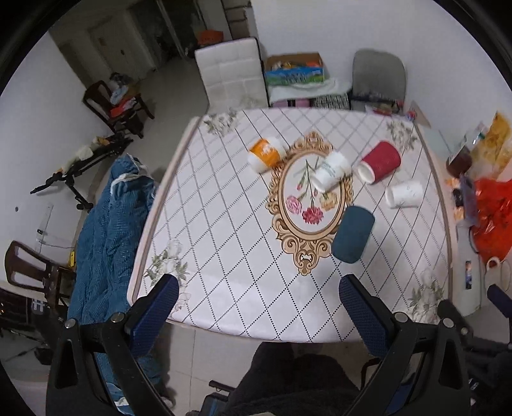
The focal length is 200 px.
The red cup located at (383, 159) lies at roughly 38.9 cm from the camera.
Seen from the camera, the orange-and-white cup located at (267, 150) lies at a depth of 44.7 cm.
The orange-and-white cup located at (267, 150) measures 9.7 cm across.
